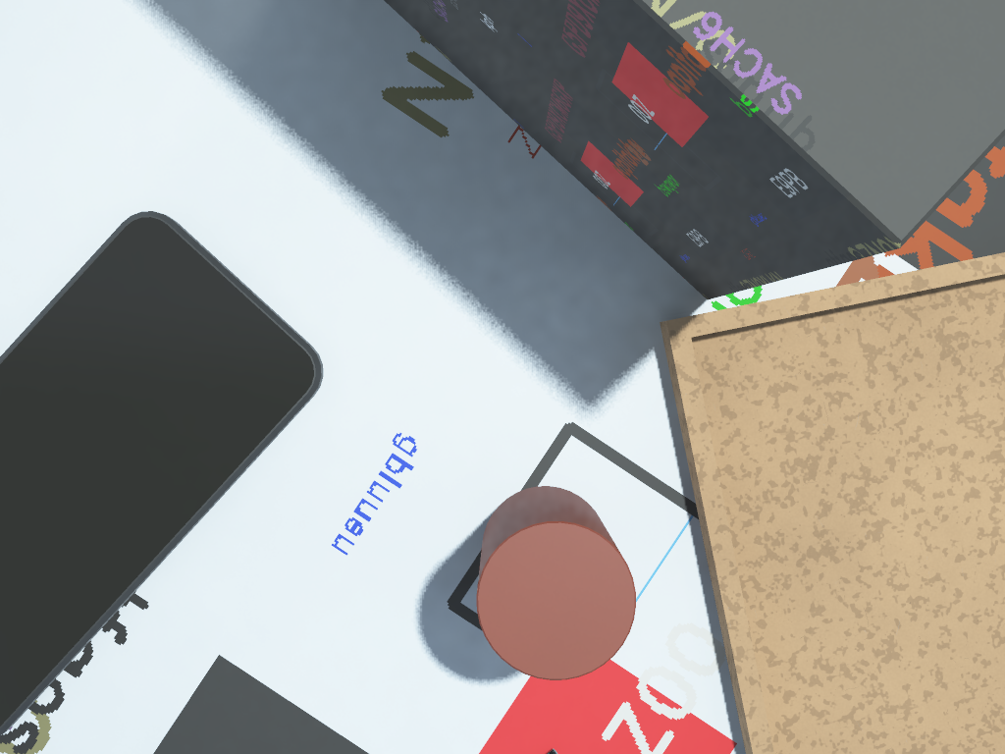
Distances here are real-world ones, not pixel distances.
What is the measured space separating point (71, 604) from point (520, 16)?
233 mm

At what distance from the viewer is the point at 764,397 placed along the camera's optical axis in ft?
1.367

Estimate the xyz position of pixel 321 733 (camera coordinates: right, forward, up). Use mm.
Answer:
(-56, 421, -110)

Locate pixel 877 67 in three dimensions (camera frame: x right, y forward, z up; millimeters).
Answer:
(59, 214, 48)

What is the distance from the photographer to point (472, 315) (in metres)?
0.419

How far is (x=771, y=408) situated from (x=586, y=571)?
11.2cm

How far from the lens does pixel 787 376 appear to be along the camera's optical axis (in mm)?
417

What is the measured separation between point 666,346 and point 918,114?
0.202m

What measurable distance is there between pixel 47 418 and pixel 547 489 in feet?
0.496

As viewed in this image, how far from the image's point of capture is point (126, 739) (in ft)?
1.383

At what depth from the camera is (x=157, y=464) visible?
1.351 feet

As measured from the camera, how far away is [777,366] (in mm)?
417

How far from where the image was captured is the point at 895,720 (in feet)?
1.372

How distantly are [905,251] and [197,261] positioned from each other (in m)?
0.214

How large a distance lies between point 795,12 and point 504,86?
6.75 inches

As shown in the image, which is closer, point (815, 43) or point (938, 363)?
point (815, 43)

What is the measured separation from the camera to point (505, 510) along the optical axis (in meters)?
0.392

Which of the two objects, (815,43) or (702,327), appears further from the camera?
(702,327)

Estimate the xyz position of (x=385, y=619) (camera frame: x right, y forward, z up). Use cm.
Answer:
(-3.6, 42.1, -7.4)

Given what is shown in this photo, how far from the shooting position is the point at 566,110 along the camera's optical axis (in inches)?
13.24
